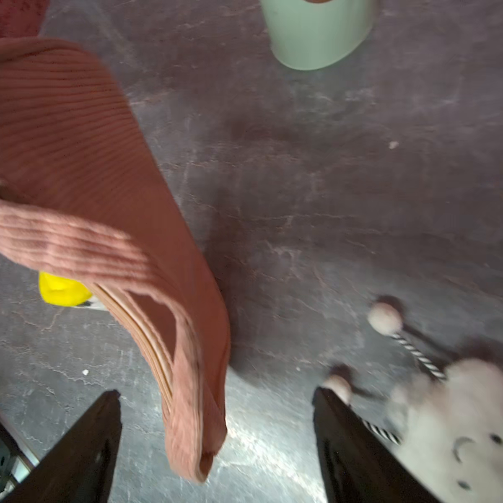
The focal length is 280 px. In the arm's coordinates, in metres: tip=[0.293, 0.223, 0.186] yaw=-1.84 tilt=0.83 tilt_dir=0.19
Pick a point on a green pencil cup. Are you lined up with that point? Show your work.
Green pencil cup: at (317, 30)
Where the gripper would land if lowered vertically: (301, 358)
Error right in the picture ≈ 0.041 m
Error up in the picture ≈ 0.264 m
Picture right, in the arm's axes = (cos(yaw), sin(yaw)) = (cos(-1.84), sin(-1.84)) = (-0.266, -0.964)
Picture up, in the arm's axes = (-sin(yaw), cos(yaw)) = (0.964, -0.266)
Move = error right · picture right + error up · picture up = 0.041 · (-0.266, -0.964) + 0.264 · (0.964, -0.266) = (0.244, -0.110) m
Target = tip + move = (0.293, 0.223) + (0.244, -0.110) = (0.537, 0.113) m
Distance to move = √(0.244² + (-0.110)²) = 0.268 m
Lined up (within 0.02 m)? 0.268 ≥ 0.02, so no
